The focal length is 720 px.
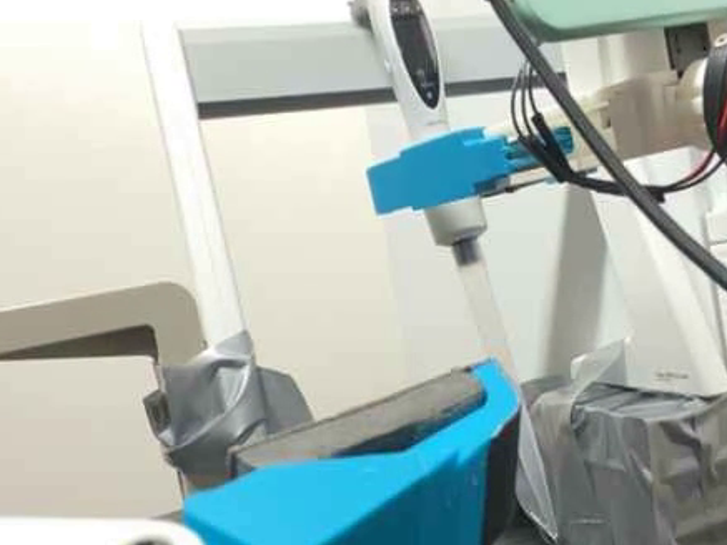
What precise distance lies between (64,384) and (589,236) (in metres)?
0.469

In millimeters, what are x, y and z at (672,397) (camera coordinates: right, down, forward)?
(195, 79, 447)

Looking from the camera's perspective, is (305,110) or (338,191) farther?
(338,191)

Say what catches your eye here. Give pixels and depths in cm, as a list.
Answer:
- pipette (415, 45): 42.9 cm

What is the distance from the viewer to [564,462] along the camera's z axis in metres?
0.487

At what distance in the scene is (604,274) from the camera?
535 mm

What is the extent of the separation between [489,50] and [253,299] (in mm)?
353

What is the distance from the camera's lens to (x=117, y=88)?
2.249ft

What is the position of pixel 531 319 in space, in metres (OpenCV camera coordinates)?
(0.141, 0.040, 0.602)

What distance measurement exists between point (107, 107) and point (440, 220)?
0.410 meters

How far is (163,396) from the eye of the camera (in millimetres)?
367

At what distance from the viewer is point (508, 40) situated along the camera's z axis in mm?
484

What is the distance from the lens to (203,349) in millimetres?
369

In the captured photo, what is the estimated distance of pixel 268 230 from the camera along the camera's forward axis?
733 millimetres

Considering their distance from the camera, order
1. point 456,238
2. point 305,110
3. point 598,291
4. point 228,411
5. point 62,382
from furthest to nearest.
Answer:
point 62,382
point 598,291
point 305,110
point 456,238
point 228,411

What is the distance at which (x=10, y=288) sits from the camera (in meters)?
0.642

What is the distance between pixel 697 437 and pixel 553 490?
0.126 metres

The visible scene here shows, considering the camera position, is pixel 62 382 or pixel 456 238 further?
pixel 62 382
